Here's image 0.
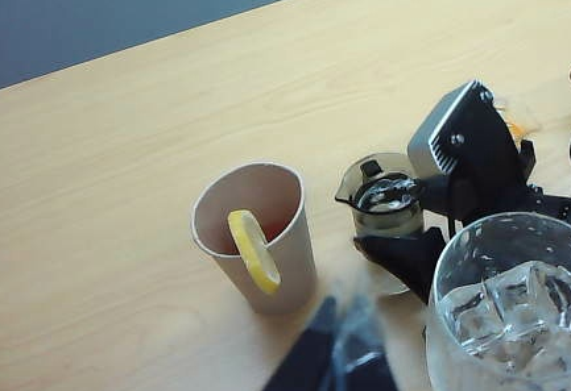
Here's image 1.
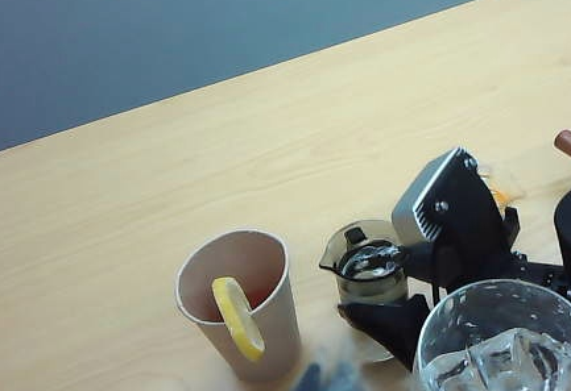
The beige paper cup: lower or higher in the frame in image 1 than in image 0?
lower
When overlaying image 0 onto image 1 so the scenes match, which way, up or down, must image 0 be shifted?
down
